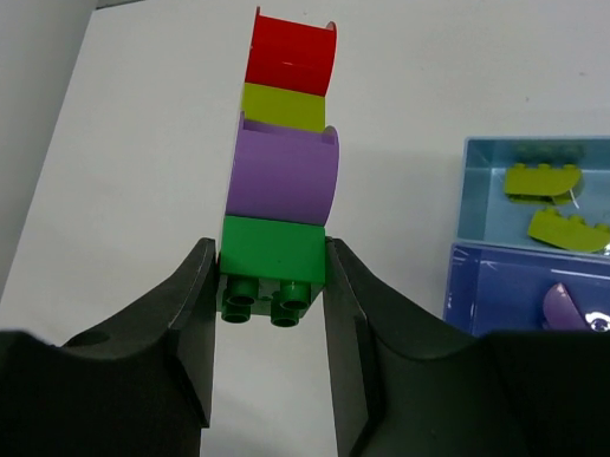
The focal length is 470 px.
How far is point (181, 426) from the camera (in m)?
0.076
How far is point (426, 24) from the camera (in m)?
0.451
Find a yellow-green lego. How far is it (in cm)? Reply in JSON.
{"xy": [569, 233], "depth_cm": 30.6}
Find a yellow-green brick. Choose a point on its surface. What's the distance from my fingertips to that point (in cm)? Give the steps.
Where the fingertips would meet: pixel (272, 246), depth ≈ 14.9 cm
Yellow-green brick: pixel (271, 105), depth ≈ 16.8 cm
Ahead = object depth - fingertip depth = 16.8 - 14.9 = 1.9 cm
Right of the fingertips ≈ -0.1 cm
Down from the fingertips ≈ -4.8 cm
Straight-line distance = √(ahead² + right² + down²) = √(1.9² + (-0.1)² + (-4.8)²) = 5.2 cm
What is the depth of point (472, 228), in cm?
33.7
